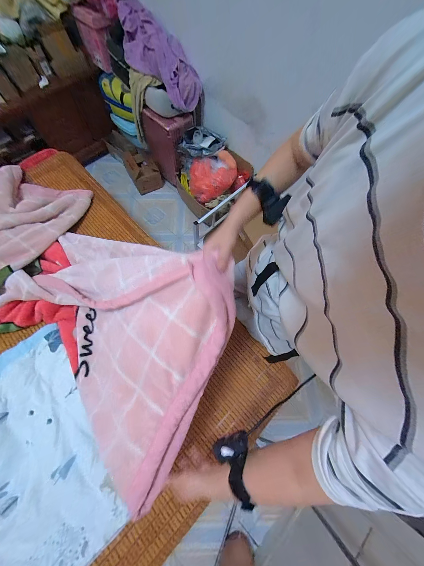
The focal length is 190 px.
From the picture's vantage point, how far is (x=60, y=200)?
95.4cm

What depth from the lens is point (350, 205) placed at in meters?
0.199

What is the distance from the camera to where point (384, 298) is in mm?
176

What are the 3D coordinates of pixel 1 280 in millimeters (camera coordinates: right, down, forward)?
(-858, -12, 775)

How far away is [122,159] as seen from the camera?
167.6 centimetres

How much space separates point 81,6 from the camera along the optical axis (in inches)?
44.27

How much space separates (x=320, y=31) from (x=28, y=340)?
1811mm

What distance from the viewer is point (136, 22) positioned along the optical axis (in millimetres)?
1076

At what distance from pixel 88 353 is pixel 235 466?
0.568 m

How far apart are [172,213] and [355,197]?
158.9cm

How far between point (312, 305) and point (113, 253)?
680mm

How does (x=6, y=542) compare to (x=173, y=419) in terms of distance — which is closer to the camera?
(x=173, y=419)

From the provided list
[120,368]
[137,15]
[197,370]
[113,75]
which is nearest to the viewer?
[197,370]

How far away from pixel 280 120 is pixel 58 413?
1.783 meters

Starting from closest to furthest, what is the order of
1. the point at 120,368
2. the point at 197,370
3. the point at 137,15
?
the point at 197,370, the point at 120,368, the point at 137,15

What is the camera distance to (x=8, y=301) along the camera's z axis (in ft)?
2.443

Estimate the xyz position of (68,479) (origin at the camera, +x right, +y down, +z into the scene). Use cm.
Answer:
(-44.4, 60.6, 59.0)

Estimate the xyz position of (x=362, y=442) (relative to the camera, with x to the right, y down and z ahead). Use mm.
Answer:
(148, 157, 194)

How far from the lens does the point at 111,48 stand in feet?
3.900

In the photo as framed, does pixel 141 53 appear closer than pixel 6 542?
No

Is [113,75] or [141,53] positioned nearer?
[141,53]

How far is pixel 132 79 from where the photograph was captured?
3.912 feet

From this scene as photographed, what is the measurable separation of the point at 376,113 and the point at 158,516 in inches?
41.39
